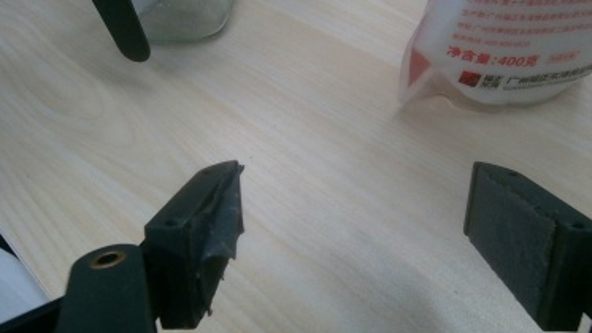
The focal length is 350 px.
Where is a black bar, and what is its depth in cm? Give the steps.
Position in the image: (113, 11)
Edge pixels: (103, 18), (131, 3)
Size in pixels = sqrt((131 - 103)^2 + (18 - 3)^2) = 32 px
Real size ≈ 1.5 cm
Depth = focal length * real size / size in pixels = 350 * 1.5 / 32 = 16.4 cm
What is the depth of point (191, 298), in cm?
6.5
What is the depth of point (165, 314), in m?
0.067
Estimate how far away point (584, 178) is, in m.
0.155
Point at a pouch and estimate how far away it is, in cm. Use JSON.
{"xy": [532, 32], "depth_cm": 13.5}
